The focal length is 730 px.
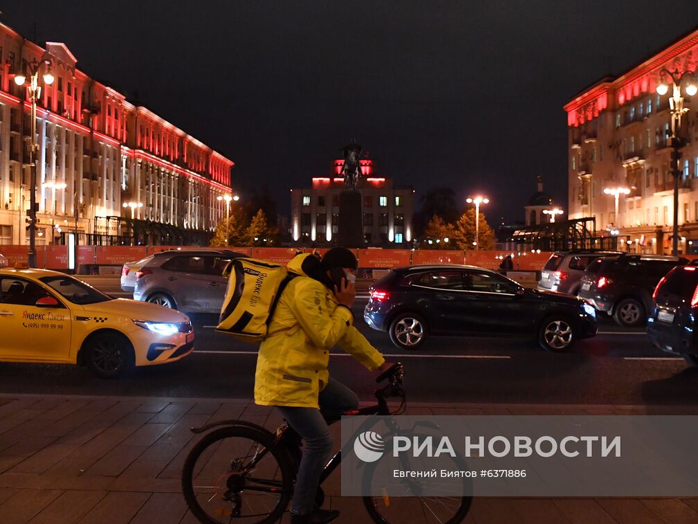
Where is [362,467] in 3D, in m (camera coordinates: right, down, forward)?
(0.08, 1.22, 4.34)

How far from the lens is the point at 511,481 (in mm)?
5591

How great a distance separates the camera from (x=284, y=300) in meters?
4.07

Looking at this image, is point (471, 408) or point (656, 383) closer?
point (471, 408)

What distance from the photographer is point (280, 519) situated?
474 centimetres

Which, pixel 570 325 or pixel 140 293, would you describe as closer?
pixel 570 325

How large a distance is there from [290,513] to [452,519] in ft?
3.19

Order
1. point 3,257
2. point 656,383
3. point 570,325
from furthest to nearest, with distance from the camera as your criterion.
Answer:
point 3,257 → point 570,325 → point 656,383

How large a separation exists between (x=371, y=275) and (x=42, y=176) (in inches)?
1758

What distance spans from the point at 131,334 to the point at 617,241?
198ft

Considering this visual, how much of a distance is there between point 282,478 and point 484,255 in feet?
122

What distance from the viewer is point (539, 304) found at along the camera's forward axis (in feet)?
43.3

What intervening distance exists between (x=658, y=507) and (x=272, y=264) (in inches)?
129

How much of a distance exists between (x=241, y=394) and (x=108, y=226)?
72.7 m

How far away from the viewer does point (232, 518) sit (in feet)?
14.9

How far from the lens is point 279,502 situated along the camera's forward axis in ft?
14.7

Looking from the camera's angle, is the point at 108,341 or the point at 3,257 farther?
the point at 3,257

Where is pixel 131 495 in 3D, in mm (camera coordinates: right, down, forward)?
(-1545, 1657, 5185)

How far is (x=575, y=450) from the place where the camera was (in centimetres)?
650

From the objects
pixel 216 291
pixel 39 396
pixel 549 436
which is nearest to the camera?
pixel 549 436

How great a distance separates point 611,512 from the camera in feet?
16.6

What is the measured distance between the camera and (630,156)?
6734 cm

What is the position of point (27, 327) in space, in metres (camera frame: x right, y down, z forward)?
(-4.39, 0.89, 9.87)
